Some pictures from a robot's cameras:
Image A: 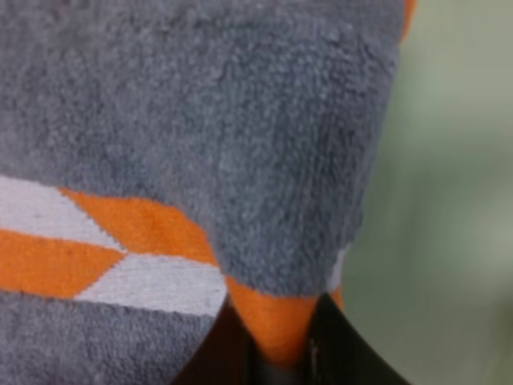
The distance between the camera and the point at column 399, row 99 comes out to 8 in.
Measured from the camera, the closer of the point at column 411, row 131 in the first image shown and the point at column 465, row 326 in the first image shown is the point at column 411, row 131 in the first image shown.
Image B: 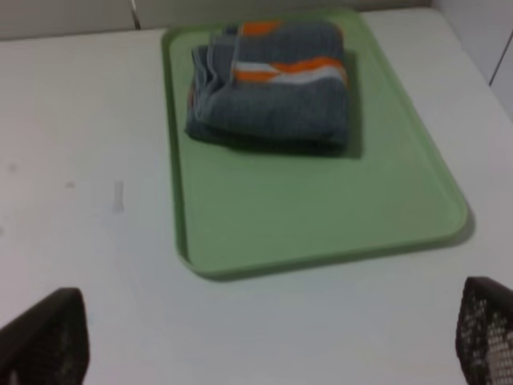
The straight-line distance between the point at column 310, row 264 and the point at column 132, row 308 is 6 in.
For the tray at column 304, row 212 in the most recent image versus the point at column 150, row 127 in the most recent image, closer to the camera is the tray at column 304, row 212 in the most recent image.
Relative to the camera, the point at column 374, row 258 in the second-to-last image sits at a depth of 9 in.
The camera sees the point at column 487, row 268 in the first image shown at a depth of 10 in.
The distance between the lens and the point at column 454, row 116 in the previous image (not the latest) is 9 in.
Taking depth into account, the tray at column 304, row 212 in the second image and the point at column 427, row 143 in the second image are 6 in apart.
